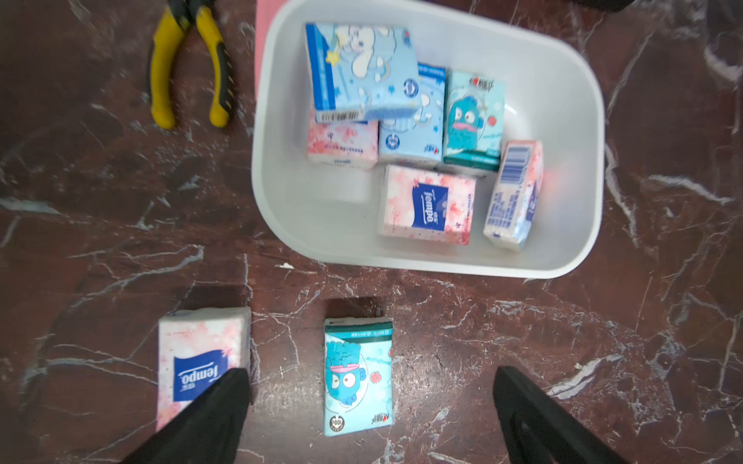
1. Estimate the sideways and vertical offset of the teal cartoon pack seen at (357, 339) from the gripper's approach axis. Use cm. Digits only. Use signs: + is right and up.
(-1.0, -6.8)
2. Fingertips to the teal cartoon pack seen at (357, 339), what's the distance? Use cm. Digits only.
10.4
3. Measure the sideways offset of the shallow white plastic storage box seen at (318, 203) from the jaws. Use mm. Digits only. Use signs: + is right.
-43
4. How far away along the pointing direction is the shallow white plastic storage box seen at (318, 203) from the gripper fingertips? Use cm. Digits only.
13.9
